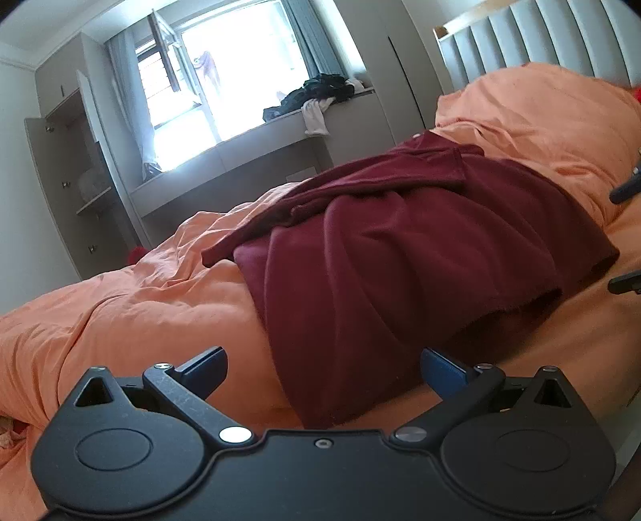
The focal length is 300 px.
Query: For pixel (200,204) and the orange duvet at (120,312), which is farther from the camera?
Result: Looks like pixel (200,204).
